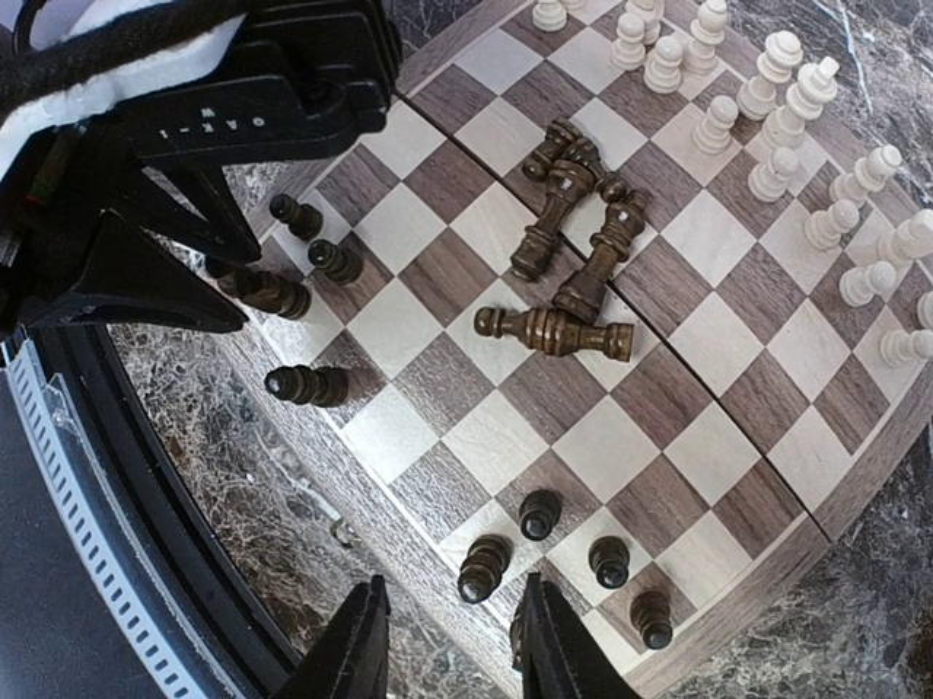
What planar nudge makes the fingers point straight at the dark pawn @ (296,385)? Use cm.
left by 5.6 cm, up by 0.3 cm
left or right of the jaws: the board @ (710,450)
right
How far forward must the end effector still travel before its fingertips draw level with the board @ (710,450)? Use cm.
7.5 cm
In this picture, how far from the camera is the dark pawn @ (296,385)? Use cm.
17.0 cm
